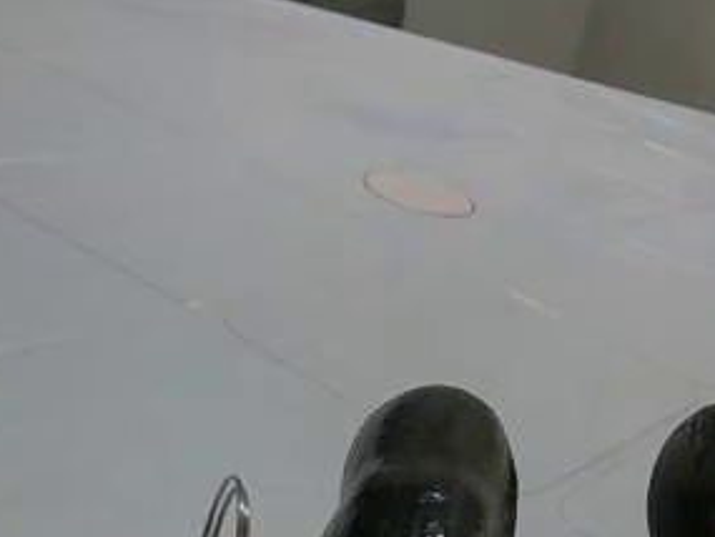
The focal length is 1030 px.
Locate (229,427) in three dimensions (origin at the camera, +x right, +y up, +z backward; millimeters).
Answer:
(-31, -40, -252)

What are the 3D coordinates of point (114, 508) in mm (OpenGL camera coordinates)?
(-50, -51, -216)

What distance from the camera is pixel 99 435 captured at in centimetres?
23.8

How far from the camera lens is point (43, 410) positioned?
0.797 feet

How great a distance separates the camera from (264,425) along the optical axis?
0.841 feet

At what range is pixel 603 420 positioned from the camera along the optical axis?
29.7 cm

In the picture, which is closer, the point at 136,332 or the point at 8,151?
the point at 136,332

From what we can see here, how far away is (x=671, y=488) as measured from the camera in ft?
0.300

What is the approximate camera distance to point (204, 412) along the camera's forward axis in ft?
0.838

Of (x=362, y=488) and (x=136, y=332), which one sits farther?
(x=136, y=332)

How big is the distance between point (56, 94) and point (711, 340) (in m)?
0.293

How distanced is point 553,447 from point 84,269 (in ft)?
0.487

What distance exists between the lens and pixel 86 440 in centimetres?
23.6

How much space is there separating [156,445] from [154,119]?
244 millimetres

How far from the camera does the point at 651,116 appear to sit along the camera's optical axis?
0.769 meters

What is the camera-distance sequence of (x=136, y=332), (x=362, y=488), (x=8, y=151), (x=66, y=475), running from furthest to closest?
(x=8, y=151) → (x=136, y=332) → (x=66, y=475) → (x=362, y=488)

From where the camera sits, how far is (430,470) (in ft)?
0.258

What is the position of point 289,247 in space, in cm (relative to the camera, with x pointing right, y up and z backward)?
(-2.3, 0.7, -36.4)

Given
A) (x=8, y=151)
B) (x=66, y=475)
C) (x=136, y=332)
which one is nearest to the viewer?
(x=66, y=475)

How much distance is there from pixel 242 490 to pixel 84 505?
0.109 feet

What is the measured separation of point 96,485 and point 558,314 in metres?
0.194

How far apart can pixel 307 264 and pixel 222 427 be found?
109 millimetres
